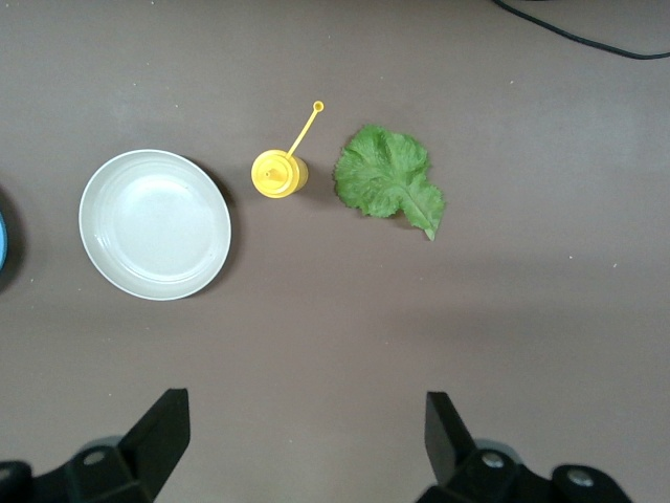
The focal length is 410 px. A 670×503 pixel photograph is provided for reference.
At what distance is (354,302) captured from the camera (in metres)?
0.57

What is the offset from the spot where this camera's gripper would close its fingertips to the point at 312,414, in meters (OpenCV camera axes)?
(-0.027, 0.182, 0.441)

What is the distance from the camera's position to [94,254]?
535 mm

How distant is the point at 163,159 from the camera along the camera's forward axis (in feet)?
1.69

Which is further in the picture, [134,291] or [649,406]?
[649,406]

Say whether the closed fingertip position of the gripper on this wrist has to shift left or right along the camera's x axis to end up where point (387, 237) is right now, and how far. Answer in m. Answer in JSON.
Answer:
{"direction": "right", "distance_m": 0.079}

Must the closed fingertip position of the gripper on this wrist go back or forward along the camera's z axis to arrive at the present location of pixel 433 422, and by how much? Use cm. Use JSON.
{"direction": "back", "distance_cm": 2.9}

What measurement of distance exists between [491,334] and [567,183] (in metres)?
0.23

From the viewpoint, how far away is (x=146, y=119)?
1.720 ft

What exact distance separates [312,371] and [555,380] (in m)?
0.36

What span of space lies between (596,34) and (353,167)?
1.139 ft

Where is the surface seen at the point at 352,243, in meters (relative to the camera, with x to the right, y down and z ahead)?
(0.020, -0.013, 0.556)

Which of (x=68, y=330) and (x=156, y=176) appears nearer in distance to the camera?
(x=156, y=176)

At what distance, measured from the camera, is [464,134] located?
20.81 inches

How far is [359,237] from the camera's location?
554 millimetres

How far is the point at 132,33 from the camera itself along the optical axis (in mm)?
505

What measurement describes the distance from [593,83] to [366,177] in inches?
12.39

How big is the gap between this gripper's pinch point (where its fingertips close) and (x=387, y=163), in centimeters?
40.5

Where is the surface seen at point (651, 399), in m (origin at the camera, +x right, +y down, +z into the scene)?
(0.469, 0.219, 0.600)

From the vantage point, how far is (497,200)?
54.4 centimetres

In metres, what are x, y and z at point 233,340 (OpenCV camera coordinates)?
(-0.149, 0.125, 0.582)

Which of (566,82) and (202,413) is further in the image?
(202,413)

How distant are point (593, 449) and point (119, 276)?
74.1cm

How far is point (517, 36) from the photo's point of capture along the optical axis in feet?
1.66

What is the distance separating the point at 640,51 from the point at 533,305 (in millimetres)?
351
